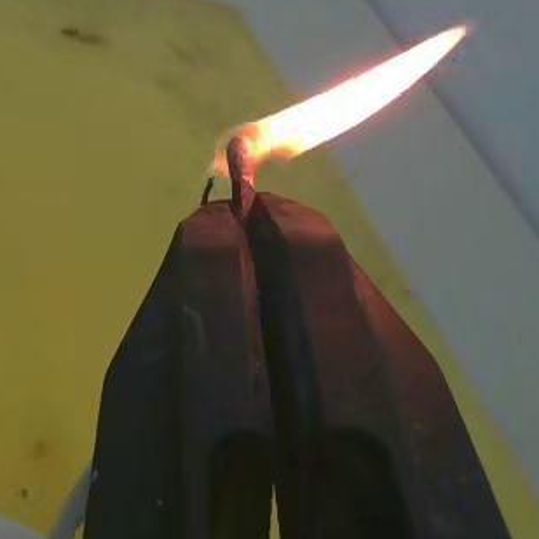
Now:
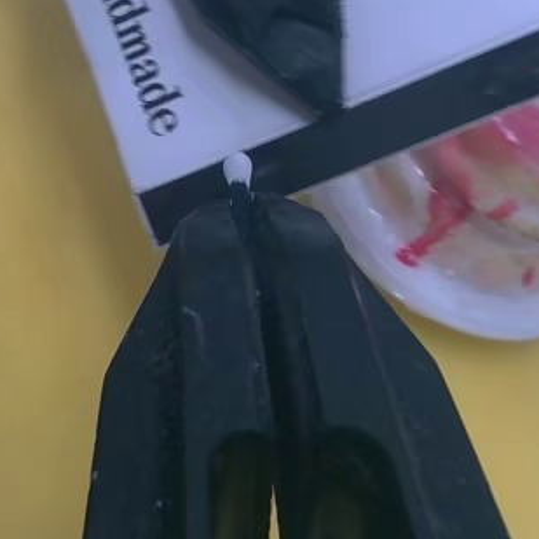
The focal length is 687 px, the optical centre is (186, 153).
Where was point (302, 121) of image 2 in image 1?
out of view
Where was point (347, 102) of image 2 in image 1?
out of view
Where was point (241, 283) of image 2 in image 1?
on the gripper
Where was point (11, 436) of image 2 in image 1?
out of view
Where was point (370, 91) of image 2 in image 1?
out of view
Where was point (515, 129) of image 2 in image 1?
out of view
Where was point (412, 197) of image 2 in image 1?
out of view
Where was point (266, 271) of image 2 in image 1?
on the gripper
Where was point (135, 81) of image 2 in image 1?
out of view
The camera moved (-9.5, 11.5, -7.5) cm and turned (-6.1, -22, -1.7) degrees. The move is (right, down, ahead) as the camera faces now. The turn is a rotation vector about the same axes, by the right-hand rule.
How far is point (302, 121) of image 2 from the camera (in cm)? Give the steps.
Match in image 1: out of view, so can't triangulate
Depth by eye ≈ 12.0 cm
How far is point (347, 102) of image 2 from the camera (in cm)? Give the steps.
Match in image 1: out of view, so can't triangulate
Depth by eye ≈ 11.8 cm
